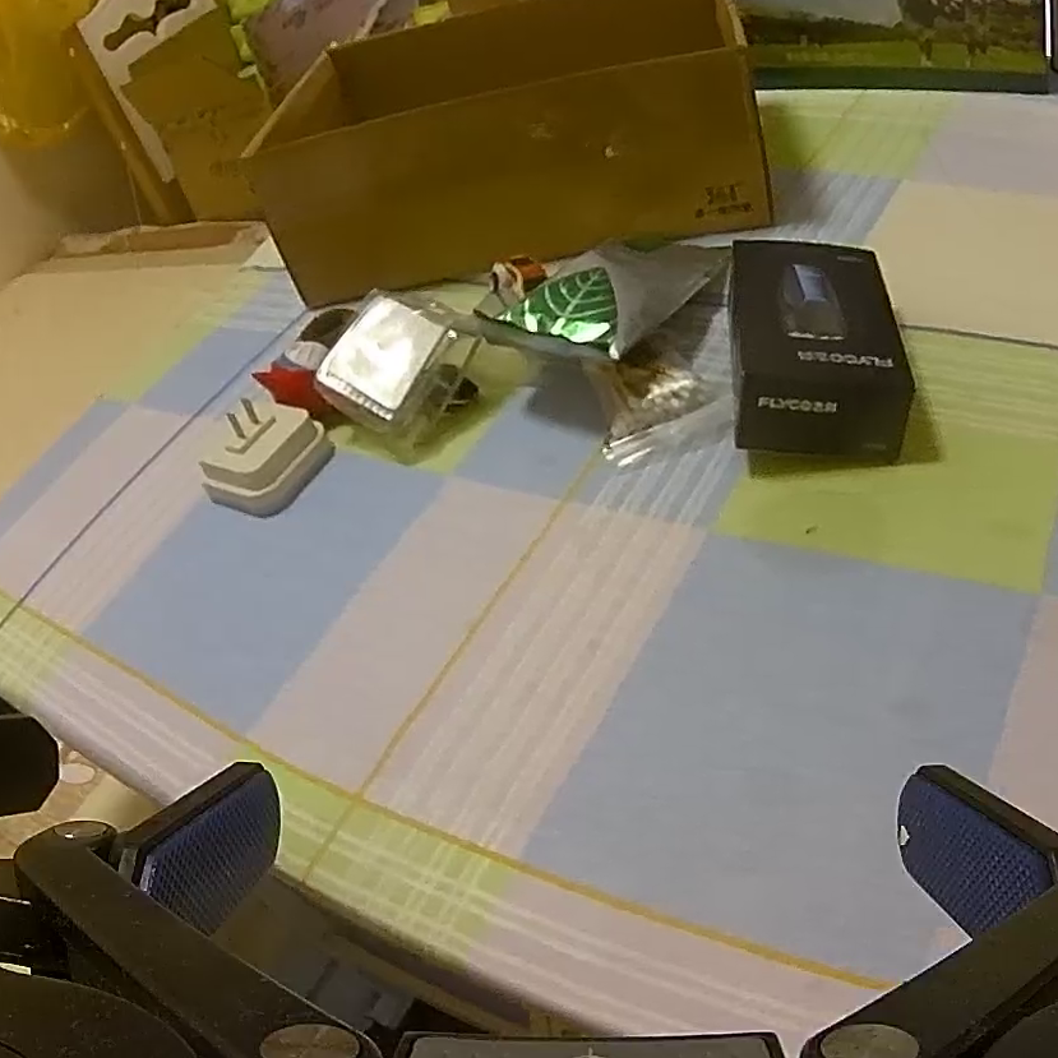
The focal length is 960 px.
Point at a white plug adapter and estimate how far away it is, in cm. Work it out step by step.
Pixel: (267, 462)
Edges: (226, 506), (298, 410)
Size in pixels = √((298 - 226)² + (506 - 410)²) = 120 px
Actual size ≈ 6.5 cm
Distance from the camera = focal length · actual size / size in pixels = 960 · 6.5 / 120 = 52.0 cm
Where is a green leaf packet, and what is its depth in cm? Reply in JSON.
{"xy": [591, 300], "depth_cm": 46.0}
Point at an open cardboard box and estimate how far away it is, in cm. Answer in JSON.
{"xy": [520, 157], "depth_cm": 54.9}
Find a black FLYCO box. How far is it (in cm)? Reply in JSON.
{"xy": [814, 357], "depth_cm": 40.2}
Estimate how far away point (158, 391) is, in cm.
61.4
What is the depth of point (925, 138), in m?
0.63
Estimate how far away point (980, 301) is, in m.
0.49
